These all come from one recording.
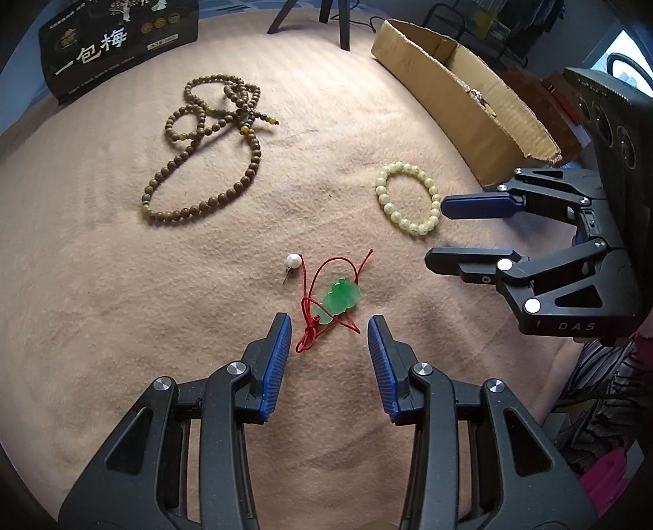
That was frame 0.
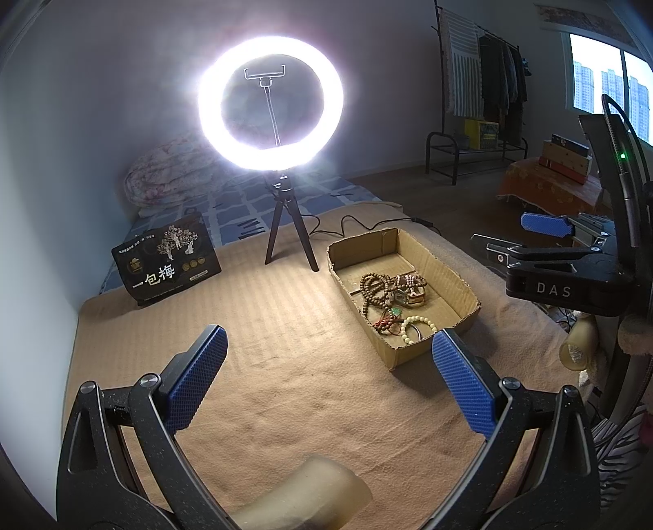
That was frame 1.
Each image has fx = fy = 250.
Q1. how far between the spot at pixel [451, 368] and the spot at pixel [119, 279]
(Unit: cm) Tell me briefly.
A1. Just about 86.9 centimetres.

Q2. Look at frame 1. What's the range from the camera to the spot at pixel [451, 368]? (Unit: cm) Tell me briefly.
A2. About 8.9 centimetres from the camera.

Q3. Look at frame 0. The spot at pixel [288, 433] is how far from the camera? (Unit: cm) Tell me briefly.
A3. Estimated at 11.3 centimetres.

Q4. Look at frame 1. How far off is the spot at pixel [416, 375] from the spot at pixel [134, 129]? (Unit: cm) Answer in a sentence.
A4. I get 169.4 centimetres.

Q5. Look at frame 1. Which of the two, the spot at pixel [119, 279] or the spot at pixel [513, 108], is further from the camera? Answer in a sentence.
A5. The spot at pixel [513, 108] is the more distant one.

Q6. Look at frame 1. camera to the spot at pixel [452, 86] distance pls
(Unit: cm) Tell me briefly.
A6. 140.3 centimetres from the camera.

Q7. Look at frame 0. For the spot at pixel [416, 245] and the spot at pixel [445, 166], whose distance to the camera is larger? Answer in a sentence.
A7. My answer is the spot at pixel [445, 166].

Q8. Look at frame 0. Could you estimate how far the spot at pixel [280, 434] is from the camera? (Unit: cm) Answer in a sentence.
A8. I'd say 11.2 centimetres.

